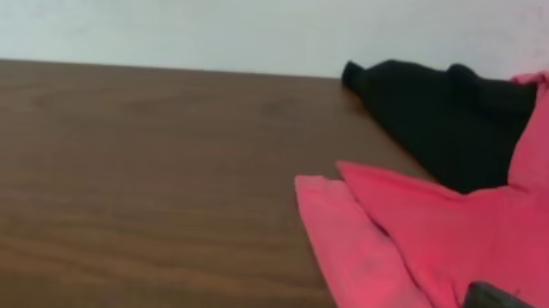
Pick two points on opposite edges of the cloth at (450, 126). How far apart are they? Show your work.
Physical span ≈ 14.2 cm
Edges: (365, 104), (516, 143)
Span in pixels = √((516 − 365)² + (143 − 104)²) = 156 px
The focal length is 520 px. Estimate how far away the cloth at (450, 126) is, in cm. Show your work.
Distance from the camera = focal length × physical span / span in pixels = 520 × 14.2 / 156 = 47.3 cm
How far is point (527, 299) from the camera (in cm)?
29.9
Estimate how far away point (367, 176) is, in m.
0.407
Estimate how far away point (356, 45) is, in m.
0.582
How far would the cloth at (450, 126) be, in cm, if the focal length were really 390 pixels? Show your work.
Distance from the camera = focal length × physical span / span in pixels = 390 × 14.2 / 156 = 35.5 cm
